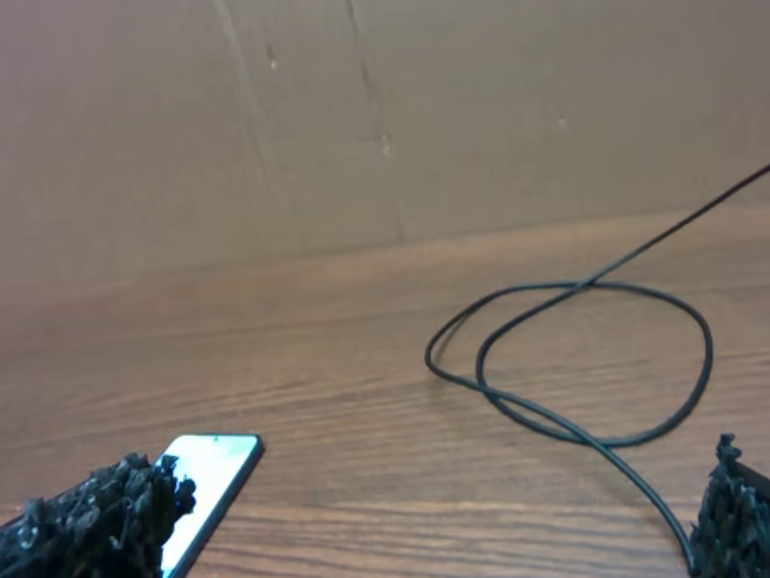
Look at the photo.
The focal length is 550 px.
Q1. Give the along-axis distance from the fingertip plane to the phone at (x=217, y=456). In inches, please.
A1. 9

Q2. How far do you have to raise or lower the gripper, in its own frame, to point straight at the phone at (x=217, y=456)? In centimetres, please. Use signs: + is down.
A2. 19

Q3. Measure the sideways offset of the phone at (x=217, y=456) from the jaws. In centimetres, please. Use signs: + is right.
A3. -15

